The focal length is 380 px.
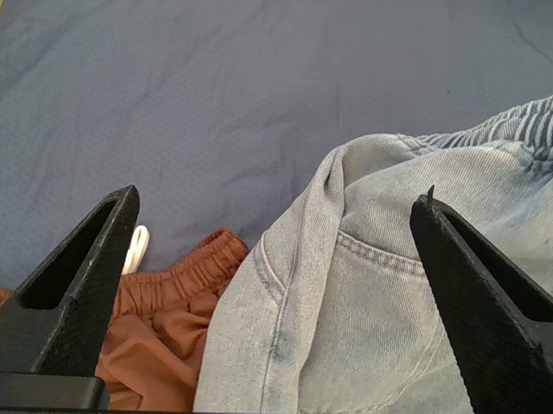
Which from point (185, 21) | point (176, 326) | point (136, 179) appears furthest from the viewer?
point (185, 21)

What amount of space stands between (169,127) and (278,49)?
0.706 feet

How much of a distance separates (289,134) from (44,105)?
11.95 inches

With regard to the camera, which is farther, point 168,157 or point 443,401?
point 168,157

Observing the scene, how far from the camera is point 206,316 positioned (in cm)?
31.6

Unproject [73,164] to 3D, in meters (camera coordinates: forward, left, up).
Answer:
(0.407, 0.226, 0.047)

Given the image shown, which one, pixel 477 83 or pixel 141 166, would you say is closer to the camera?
pixel 141 166

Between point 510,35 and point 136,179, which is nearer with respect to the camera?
point 136,179

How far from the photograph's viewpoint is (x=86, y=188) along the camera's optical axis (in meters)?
0.393

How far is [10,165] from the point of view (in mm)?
397

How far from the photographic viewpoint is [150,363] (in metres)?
0.288

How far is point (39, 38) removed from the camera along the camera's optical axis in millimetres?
506

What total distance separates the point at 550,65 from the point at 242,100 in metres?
0.490

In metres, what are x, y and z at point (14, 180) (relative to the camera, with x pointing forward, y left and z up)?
(0.388, 0.283, 0.029)

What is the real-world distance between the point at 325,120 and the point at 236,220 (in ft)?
0.619

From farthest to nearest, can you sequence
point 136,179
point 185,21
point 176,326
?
point 185,21 → point 136,179 → point 176,326

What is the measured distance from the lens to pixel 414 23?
633mm

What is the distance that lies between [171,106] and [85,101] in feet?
0.352

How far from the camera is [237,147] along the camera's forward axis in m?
0.451

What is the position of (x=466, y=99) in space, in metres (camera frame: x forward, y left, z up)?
(0.557, -0.266, 0.151)

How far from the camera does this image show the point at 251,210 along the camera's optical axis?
408 millimetres

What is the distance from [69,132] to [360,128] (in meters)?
0.356

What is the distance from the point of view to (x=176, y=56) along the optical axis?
0.520 m
